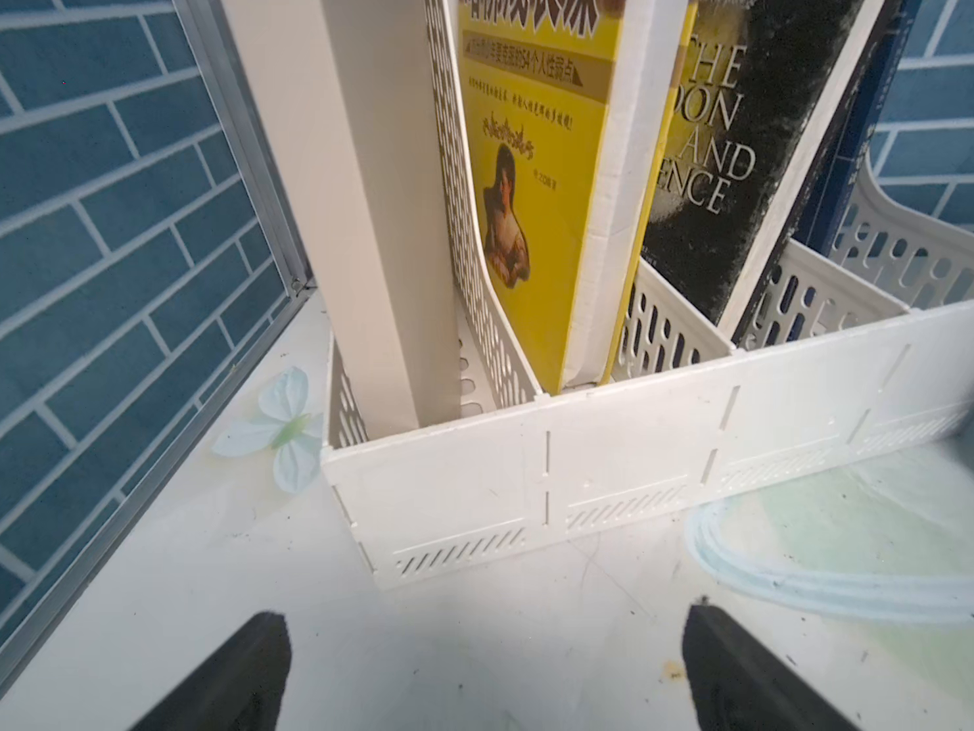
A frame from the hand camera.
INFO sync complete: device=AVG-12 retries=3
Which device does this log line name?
The device is AVG-12.
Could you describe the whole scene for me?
A white plastic rack with slotted dividers stands on a pale surface decorated with faint flowers, holding books that include a yellow one with Chinese text and a black one with English lettering. The walls behind it and to the left have a blue brick pattern with light lines. Two blurry dark shapes, likely the gripper's fingers, poke in at the bottom edge.
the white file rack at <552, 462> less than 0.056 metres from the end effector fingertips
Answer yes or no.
no
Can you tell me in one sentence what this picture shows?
A white plastic organiser with several books standing upright in its compartments sits on a pale surface next to a blue brick-patterned wall.
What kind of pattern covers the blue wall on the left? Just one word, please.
Brick
